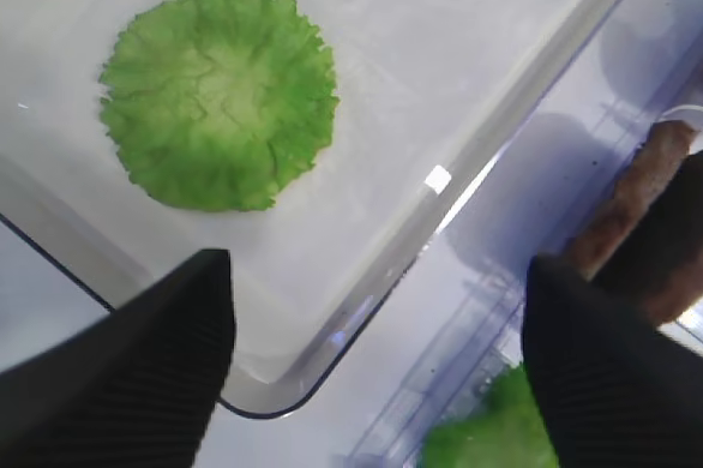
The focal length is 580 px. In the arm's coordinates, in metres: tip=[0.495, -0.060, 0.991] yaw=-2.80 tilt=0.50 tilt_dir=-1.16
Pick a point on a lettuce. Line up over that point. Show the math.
Lettuce: at (220, 102)
Where the gripper would land: (395, 253)
Error right in the image ~ -0.087 m
Error up in the image ~ 0.074 m
Image right, in the arm's axes = (cos(yaw), sin(yaw)) = (cos(-2.80), sin(-2.80)) = (-0.942, -0.335)
Image up, in the arm's axes = (-sin(yaw), cos(yaw)) = (0.335, -0.942)
Move = error right * image right + error up * image up = -0.087 * (-0.942, -0.335) + 0.074 * (0.335, -0.942) = (0.107, -0.041) m
Goal = tip + move = (0.495, -0.060) + (0.107, -0.041) = (0.602, -0.101) m
Distance to move = sqrt(0.107**2 + (-0.041)**2) = 0.115 m
Lined up already (within 0.02 m)? 0.115 >= 0.02, so no
